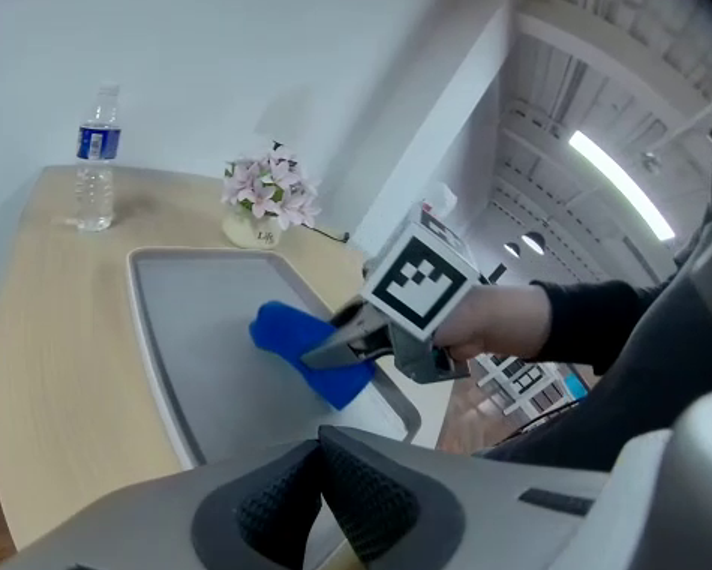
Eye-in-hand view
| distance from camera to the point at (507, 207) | 455.8 cm |
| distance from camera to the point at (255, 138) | 75.9 cm |
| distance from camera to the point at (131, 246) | 24.8 cm |
